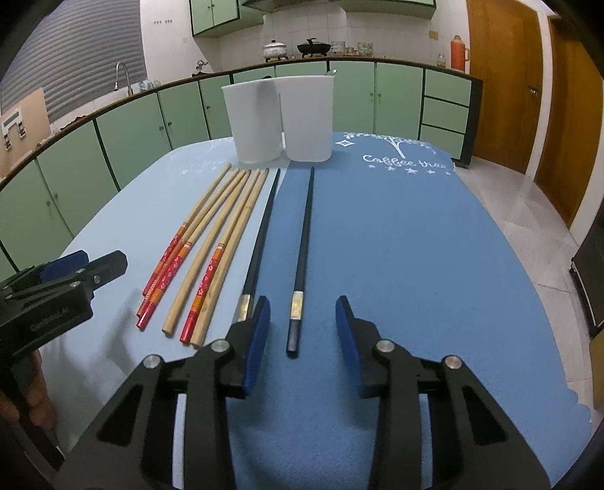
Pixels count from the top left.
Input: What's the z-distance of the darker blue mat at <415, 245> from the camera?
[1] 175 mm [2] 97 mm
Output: 1
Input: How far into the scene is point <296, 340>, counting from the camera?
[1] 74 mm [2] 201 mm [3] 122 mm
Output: 3
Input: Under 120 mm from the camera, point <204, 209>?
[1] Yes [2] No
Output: 2
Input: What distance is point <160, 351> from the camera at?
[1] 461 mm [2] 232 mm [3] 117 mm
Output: 3
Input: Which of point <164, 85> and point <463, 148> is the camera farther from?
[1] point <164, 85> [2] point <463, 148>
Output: 2
